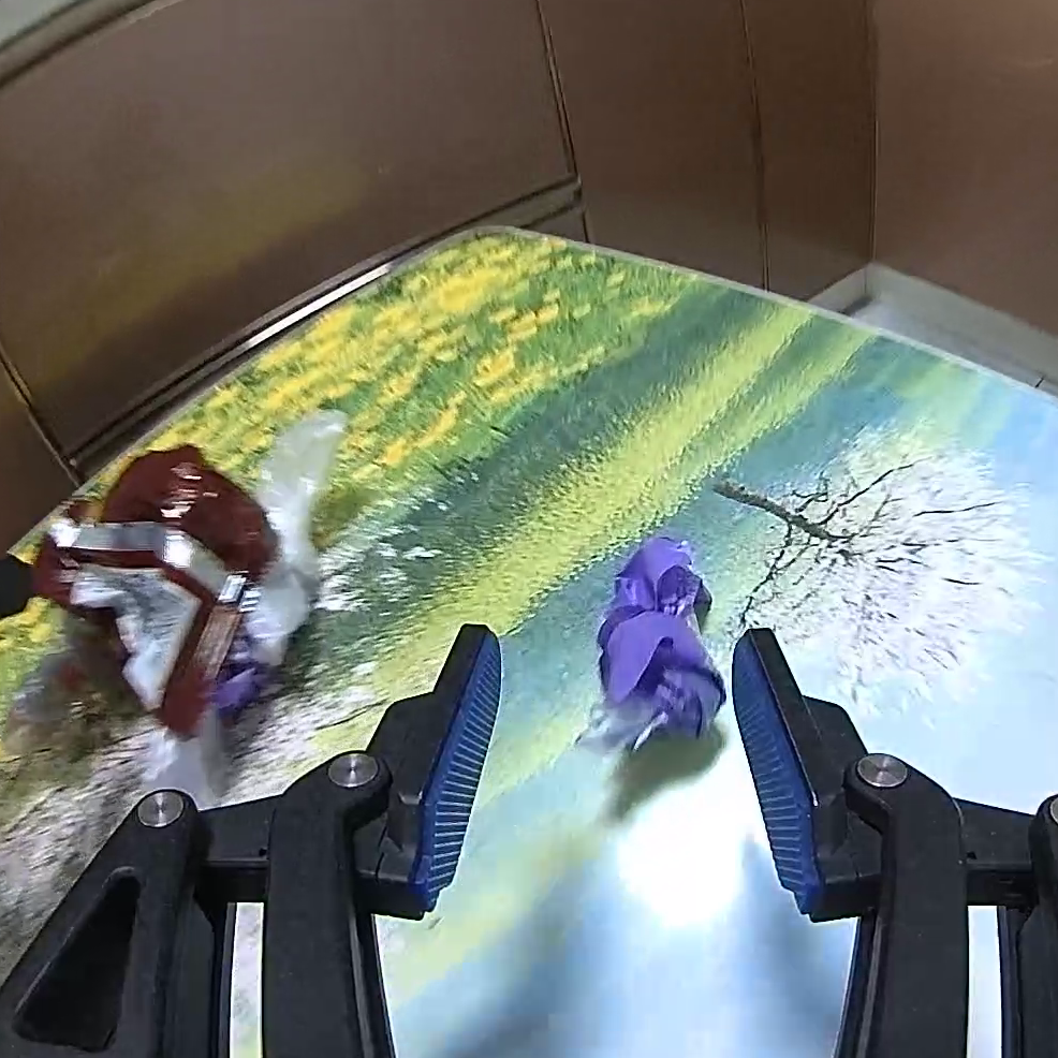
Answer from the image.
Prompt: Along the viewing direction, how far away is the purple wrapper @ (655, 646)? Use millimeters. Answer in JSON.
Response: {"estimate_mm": 159}

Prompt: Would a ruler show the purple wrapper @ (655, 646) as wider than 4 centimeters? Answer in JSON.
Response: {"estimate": false}

